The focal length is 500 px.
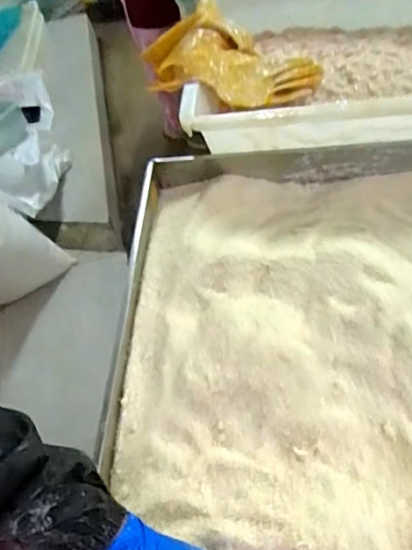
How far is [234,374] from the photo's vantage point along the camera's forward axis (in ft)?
1.828

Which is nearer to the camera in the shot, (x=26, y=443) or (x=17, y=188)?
(x=26, y=443)

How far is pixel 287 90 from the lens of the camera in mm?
805

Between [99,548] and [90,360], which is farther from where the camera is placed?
[90,360]

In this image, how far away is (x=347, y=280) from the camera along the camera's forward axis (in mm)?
615

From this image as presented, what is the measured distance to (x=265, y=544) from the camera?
0.460 metres

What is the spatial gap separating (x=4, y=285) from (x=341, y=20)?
1.275 m

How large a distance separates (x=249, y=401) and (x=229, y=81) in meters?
0.501

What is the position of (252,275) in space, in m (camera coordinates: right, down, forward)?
(0.062, 0.002, 0.642)

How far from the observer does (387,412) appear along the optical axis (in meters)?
0.538

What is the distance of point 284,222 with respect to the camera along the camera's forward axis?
28.58 inches

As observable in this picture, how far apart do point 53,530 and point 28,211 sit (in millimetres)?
1316

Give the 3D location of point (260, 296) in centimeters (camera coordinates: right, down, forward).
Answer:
(7.1, 2.8, 63.1)

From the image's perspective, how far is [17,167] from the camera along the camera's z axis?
1682mm

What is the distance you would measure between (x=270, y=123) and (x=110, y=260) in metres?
1.153

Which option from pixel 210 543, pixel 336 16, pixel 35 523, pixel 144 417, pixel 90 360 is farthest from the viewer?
pixel 90 360

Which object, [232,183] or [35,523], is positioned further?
[232,183]

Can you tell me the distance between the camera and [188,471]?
516mm

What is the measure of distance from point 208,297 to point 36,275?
118.9cm

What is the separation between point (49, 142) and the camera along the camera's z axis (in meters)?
1.958

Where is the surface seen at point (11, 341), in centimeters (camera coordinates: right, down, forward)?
(-63.0, 22.0, 164.7)

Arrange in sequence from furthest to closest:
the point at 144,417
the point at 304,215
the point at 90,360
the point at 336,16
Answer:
the point at 90,360
the point at 336,16
the point at 304,215
the point at 144,417

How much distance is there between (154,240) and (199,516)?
0.365 m
